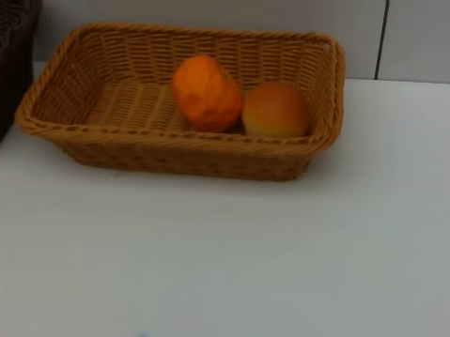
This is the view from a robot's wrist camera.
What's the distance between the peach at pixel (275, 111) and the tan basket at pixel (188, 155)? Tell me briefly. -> Estimated: 0.085 m.
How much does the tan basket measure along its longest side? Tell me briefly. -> It comes to about 0.275 m.
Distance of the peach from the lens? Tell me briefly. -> Maybe 0.491 m.
